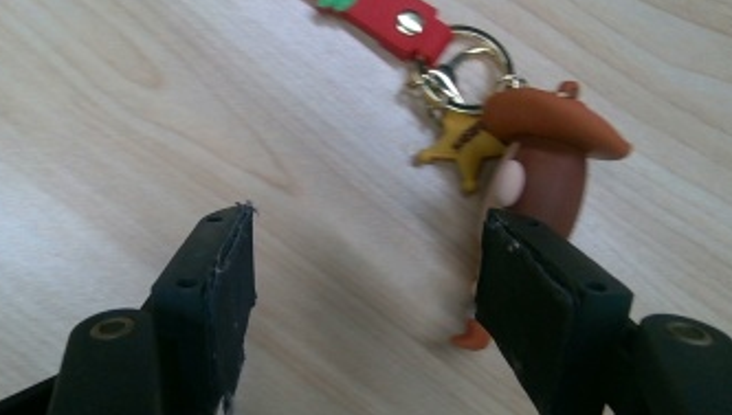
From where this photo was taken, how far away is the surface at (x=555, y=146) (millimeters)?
126 mm
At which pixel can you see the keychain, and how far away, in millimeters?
(x=478, y=106), 144 mm
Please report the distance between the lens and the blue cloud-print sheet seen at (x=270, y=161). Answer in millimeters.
Blue cloud-print sheet not visible
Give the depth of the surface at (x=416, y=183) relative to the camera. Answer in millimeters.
145 mm
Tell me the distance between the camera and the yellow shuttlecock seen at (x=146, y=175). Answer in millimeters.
No yellow shuttlecock visible
